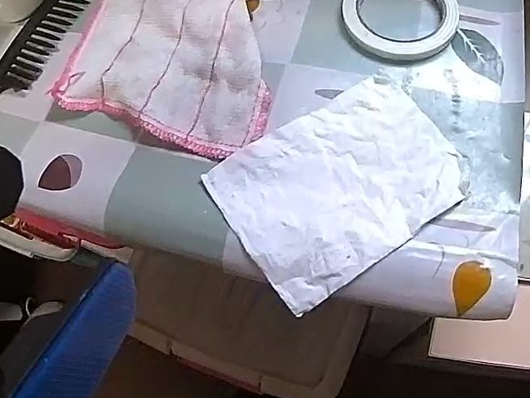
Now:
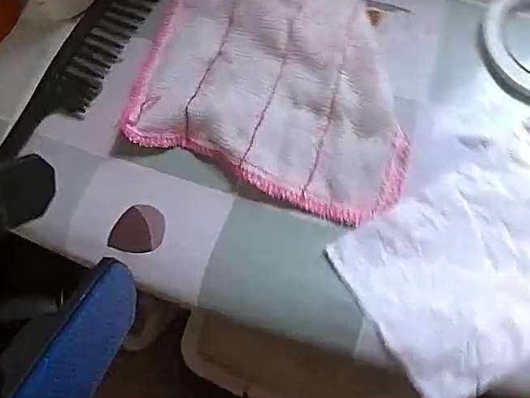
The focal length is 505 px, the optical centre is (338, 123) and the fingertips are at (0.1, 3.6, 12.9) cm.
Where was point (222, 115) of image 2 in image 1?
[127, 82]
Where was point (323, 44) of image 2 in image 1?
[207, 25]
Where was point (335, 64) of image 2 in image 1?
[215, 39]
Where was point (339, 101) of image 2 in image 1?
[217, 66]
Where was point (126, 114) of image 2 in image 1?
[58, 87]
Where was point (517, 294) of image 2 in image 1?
[362, 212]
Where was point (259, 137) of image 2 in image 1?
[154, 96]
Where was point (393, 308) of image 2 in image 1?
[251, 223]
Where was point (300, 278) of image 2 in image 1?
[181, 202]
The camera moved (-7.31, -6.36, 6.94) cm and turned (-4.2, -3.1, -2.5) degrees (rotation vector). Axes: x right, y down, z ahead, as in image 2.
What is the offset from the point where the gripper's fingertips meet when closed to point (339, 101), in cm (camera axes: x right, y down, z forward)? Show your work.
Match in image 1: (217, 66)
Lens distortion: small
With the camera's turn undone = (217, 66) rotated by (4.2, 3.1, 2.5) degrees = (248, 24)
Disparity in x = 248 − 339 = -91 px
Pixels from centre = 248 − 338 = -90 px
Depth = (focal length × move right − pixels from centre × move ahead) / disparity = (505 × (-7.31) − (-90) × 6.94) / (-91) = (-3691.55 − (-624.6)) / (-91) = -3066.95 / (-91) = 33.7 cm
Right of the camera = (x − centre x) × depth / focal length = (339 − 338) × 33.7 / 505 = 0.1 cm
Down from the camera = (y − centre y) × depth / focal length = (101 − 123) × 33.7 / 505 = -1.5 cm
Offset = (right, down, depth) − fingertips = (0.1, -1.5, 33.7) − (0.1, 3.6, 12.9) = (0.0, -5.1, 20.8) cm
Would the fingertips close on that exact spot? no
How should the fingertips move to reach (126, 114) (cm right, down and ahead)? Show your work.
Match in image 1: (58, 87)
Lens distortion: too large to triangulate
Depth ≈ 32.6 cm
Right of the camera ≈ -14.6 cm
Down from the camera ≈ -0.6 cm
Offset = (right, down, depth) − fingertips = (-14.6, -0.6, 32.6) − (0.1, 3.6, 12.9) = (-14.7, -4.2, 19.7) cm
Would the fingertips close on that exact spot? no
